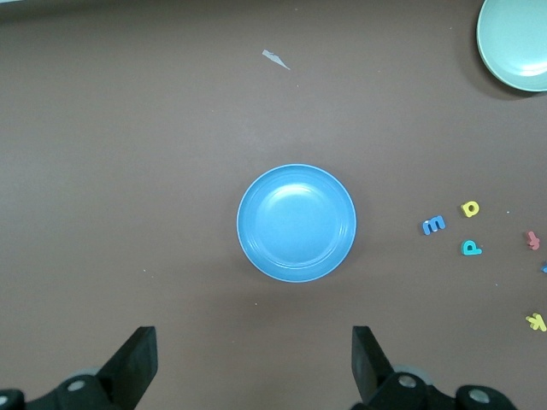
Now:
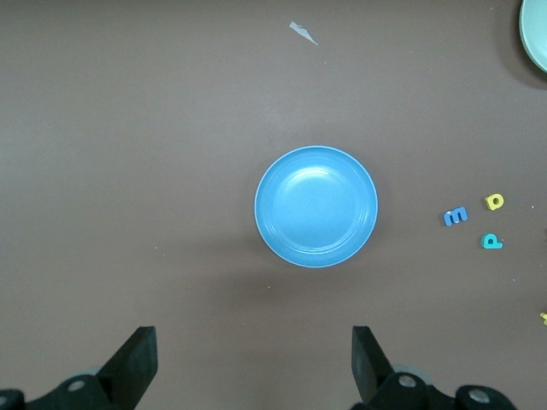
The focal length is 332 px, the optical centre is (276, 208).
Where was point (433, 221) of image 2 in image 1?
[412, 231]
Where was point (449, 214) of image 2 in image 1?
[427, 223]
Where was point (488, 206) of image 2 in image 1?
[464, 213]
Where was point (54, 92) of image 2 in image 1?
[43, 127]
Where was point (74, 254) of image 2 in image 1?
[66, 280]
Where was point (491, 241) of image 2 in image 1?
[470, 247]
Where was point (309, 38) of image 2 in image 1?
[282, 63]
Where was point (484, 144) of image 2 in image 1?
[455, 154]
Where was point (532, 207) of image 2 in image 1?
[508, 212]
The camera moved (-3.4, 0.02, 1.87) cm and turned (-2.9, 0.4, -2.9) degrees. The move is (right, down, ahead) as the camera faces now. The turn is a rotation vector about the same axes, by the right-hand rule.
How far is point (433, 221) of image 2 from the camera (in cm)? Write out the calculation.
Same point in image 1: (412, 231)
Lens distortion: small
With the camera's turn undone = (412, 231) rotated by (2.9, -0.4, 2.9) degrees = (408, 221)
Parallax in x = 408 - 433 = -25 px
Pixels from centre = 408 - 276 = 132 px
Depth = (focal length * move right - pixels from centre * move ahead) / parallax = (332 * (-3.4) - 132 * 1.87) / (-25) = (-1128.8 - 246.84) / (-25) = -1375.64 / (-25) = 55.0 cm
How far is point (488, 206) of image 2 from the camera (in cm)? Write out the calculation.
Same point in image 1: (464, 213)
Lens distortion: small
With the camera's turn undone = (464, 213) rotated by (2.9, -0.4, 2.9) degrees = (461, 206)
Parallax in x = 461 - 488 = -27 px
Pixels from centre = 461 - 276 = 185 px
Depth = (focal length * move right - pixels from centre * move ahead) / parallax = (332 * (-3.4) - 185 * 1.87) / (-27) = (-1128.8 - 345.95) / (-27) = -1474.75 / (-27) = 54.6 cm
